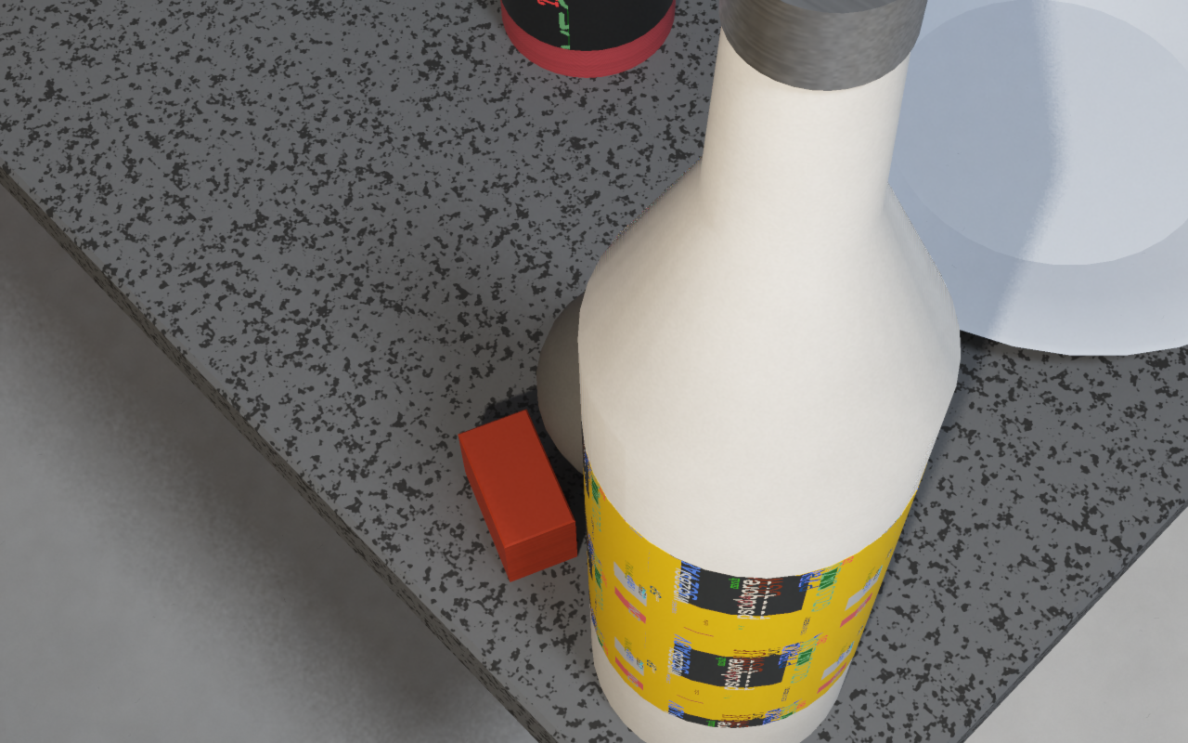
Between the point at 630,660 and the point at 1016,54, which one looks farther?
the point at 1016,54

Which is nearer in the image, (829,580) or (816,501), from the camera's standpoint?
(816,501)

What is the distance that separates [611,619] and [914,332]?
0.477ft

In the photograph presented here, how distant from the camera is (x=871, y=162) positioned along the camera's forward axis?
0.264 metres

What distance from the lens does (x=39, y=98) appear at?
59.7 cm

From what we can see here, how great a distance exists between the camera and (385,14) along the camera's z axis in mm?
613

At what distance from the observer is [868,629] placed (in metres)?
0.501

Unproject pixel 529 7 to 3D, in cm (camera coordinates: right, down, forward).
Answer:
(-2.2, -12.4, 57.5)

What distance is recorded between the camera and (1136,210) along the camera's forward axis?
0.564 metres

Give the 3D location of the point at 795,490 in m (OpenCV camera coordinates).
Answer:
(0.038, 0.022, 0.316)

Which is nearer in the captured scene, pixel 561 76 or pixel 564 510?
pixel 564 510

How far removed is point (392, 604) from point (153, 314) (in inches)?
27.32

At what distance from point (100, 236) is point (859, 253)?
1.164ft

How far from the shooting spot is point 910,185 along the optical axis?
57.0 cm

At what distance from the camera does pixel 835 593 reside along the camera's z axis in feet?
1.213

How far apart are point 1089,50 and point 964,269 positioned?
109mm

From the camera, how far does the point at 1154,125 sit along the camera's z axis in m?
0.580
